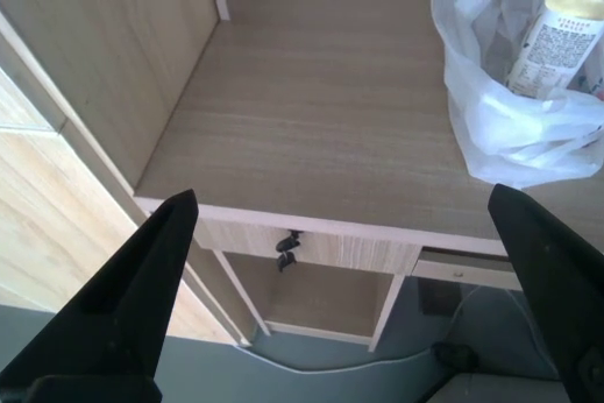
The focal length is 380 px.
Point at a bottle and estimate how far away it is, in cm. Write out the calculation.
Location: (570, 22)
Endpoints: (533, 24), (585, 58)
Span in pixels = √((585 − 533)² + (58 − 24)²) = 62 px
True span ≈ 5.7 cm
Depth = focal length × true span ÷ span in pixels = 380 × 5.7 ÷ 62 = 34.9 cm
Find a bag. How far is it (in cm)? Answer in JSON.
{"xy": [532, 140], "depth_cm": 33.2}
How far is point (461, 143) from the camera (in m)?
0.386
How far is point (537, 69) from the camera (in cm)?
37.6
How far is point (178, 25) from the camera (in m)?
0.434
